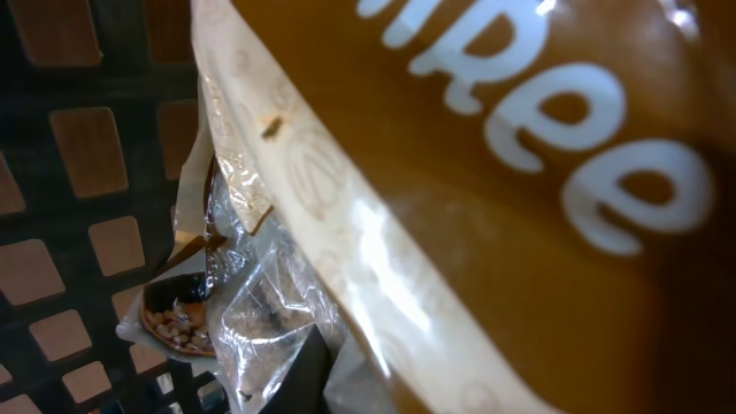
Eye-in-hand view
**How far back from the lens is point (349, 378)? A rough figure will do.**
Somewhere near 7 cm.

